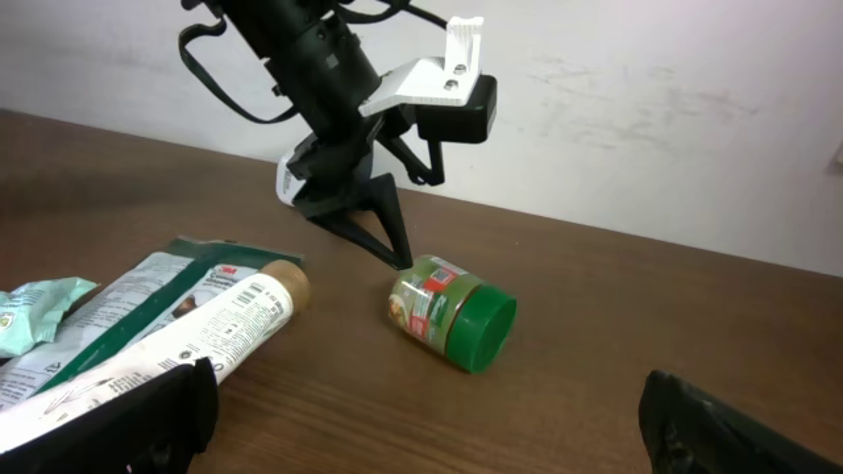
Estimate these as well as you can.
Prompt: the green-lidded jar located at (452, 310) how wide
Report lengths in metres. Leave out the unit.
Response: 0.063

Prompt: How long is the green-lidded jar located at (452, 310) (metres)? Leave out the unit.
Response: 0.098

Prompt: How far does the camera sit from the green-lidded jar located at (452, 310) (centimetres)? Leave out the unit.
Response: 31.2

